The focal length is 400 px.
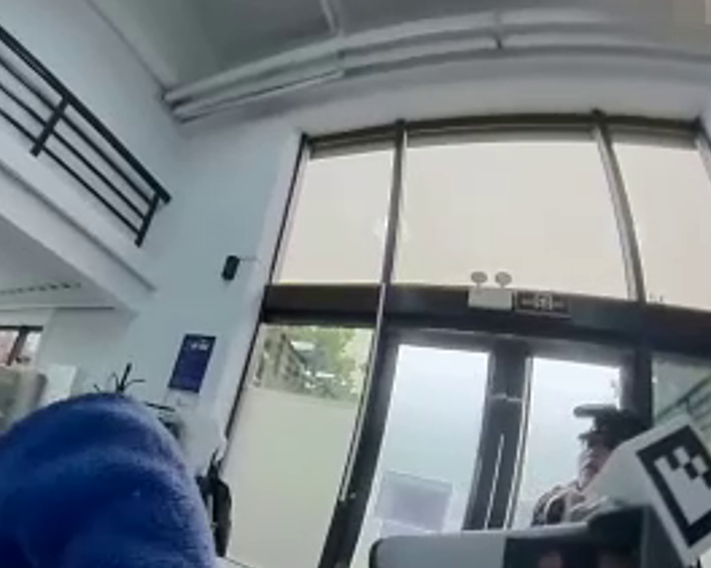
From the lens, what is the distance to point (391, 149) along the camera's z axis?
4.022 meters

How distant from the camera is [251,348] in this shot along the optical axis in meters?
3.096

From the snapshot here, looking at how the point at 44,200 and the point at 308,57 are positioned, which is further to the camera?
the point at 308,57

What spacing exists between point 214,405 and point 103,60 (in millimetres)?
3391

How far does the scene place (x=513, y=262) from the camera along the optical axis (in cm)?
319.9

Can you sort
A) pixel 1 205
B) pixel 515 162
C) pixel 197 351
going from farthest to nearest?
pixel 515 162 → pixel 197 351 → pixel 1 205

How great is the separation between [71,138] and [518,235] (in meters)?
3.560

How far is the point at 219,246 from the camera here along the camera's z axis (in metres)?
3.375

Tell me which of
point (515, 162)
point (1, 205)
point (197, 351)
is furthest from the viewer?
point (515, 162)

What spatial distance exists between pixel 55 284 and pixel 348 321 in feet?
10.296

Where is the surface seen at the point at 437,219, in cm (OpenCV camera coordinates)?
(65.0, -50.7, 350.4)

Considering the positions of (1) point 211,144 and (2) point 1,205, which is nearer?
(2) point 1,205

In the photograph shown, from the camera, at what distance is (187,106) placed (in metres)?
4.192

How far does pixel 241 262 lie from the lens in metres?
3.218

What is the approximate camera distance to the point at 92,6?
312.2 cm

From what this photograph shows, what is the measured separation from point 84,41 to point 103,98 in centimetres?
57.7

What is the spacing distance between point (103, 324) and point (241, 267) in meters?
1.445

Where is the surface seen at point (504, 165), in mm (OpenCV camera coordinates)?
(1266, -981, 3688)

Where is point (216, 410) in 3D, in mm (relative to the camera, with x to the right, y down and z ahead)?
(-915, 870, 2626)

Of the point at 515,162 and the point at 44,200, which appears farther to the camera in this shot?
the point at 515,162

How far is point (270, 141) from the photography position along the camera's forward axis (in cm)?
393.9

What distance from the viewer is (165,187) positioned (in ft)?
12.939

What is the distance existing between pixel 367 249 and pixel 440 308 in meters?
0.804
